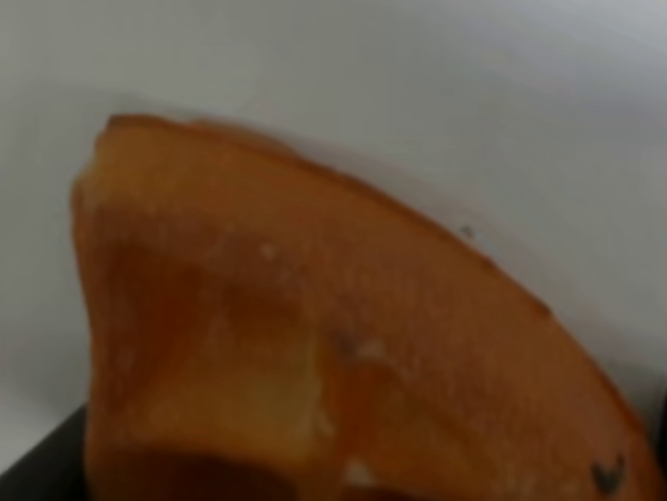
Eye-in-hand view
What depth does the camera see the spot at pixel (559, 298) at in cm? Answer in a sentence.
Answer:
It's 11.2 cm away.
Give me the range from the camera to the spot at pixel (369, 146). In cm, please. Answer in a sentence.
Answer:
It's about 11.1 cm away.
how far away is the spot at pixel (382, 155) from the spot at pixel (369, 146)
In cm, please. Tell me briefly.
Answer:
About 0.2 cm apart.
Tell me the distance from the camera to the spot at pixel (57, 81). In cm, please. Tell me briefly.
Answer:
Roughly 11.5 cm.
